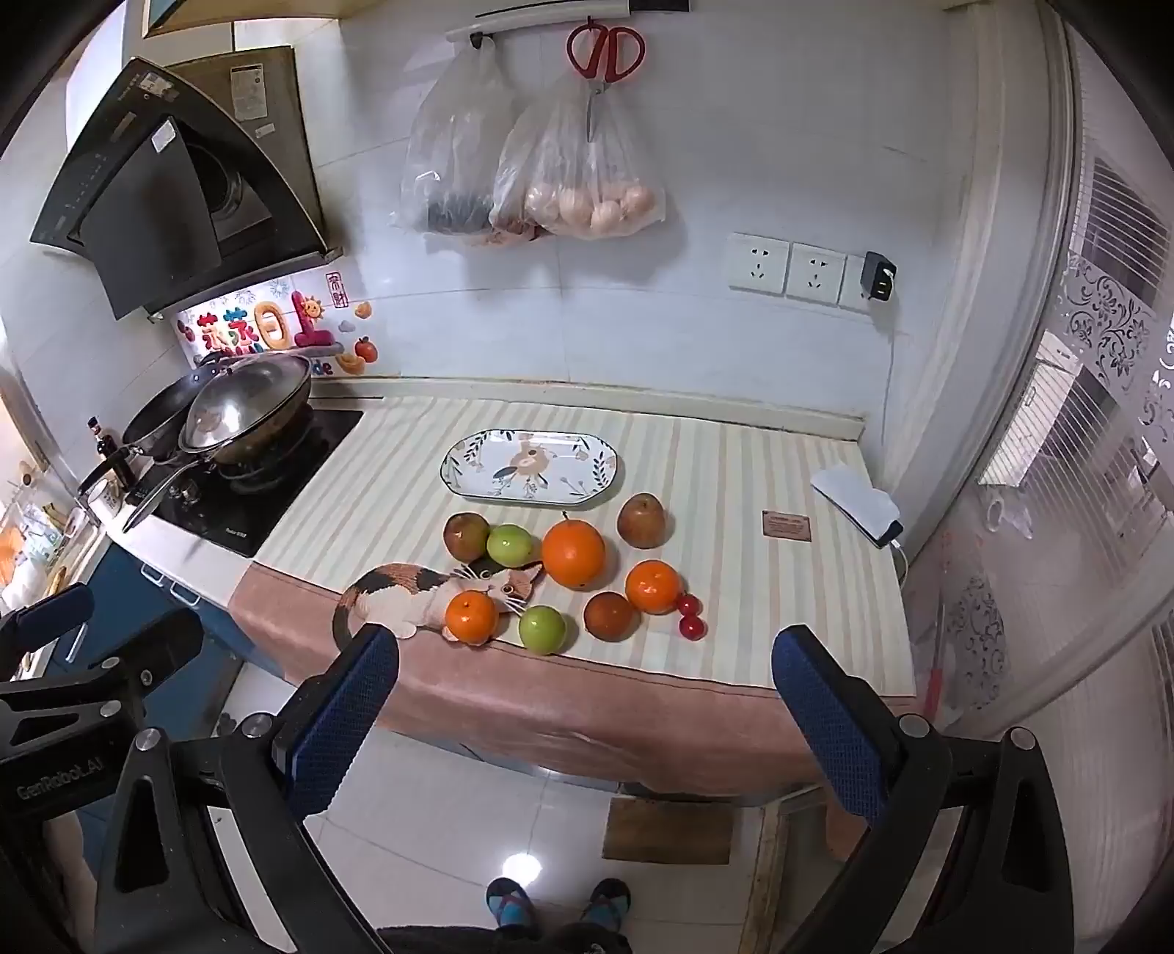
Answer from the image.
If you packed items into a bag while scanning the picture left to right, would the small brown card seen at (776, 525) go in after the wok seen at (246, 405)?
Yes.
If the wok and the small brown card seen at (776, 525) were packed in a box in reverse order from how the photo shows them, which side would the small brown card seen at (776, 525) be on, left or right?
Left.
